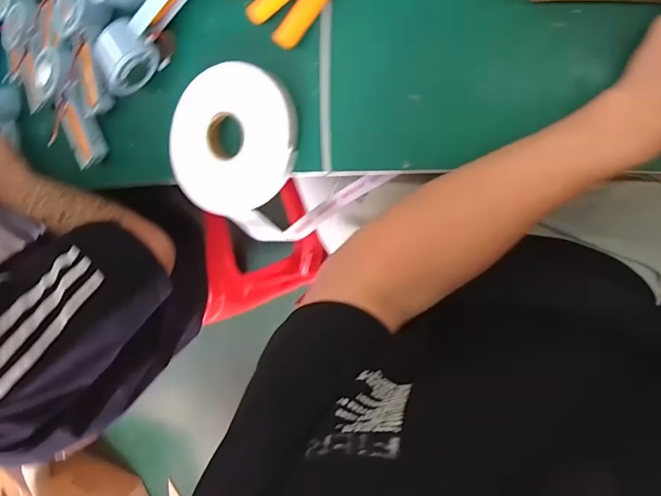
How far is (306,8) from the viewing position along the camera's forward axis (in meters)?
0.370

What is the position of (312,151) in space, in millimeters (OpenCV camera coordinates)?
(-18, -84, 415)

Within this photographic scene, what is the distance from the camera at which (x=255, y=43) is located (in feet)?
1.326

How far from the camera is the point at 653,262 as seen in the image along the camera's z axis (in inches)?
17.13

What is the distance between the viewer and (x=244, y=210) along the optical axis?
44.3cm

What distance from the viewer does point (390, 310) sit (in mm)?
307

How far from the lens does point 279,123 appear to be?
40.2 centimetres

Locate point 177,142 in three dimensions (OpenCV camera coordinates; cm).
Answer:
(-15.8, -9.8, 44.6)

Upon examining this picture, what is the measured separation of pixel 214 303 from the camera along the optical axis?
0.889 meters

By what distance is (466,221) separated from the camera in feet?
0.941

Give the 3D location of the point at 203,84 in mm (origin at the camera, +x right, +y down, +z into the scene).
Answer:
(-130, -147, 420)

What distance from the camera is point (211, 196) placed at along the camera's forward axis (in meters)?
0.450
